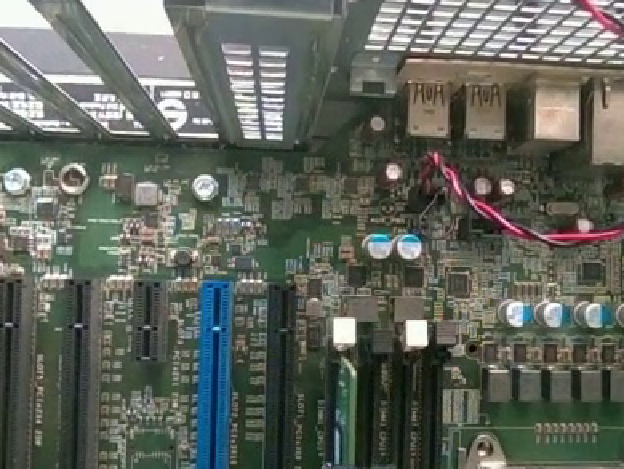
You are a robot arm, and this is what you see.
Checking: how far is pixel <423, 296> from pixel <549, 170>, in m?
0.061 m

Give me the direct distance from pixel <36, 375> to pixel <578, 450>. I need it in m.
0.179 m

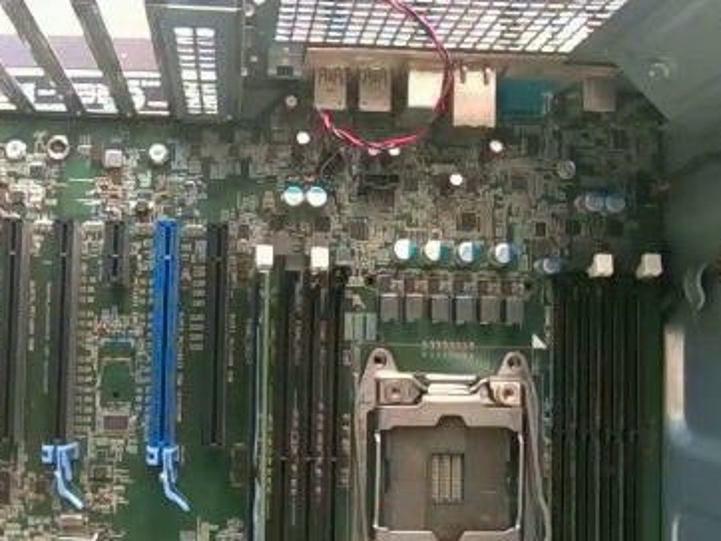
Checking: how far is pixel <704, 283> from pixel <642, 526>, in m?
0.103 m

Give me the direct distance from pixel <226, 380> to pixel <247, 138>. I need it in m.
0.102 m

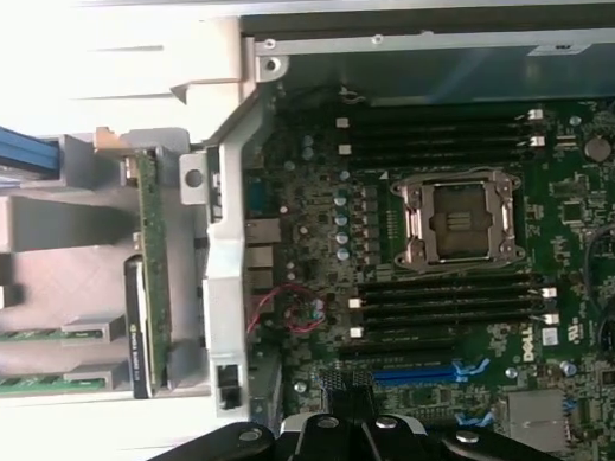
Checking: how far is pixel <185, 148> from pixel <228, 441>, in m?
0.312 m

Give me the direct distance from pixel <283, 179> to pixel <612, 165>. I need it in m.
0.260 m

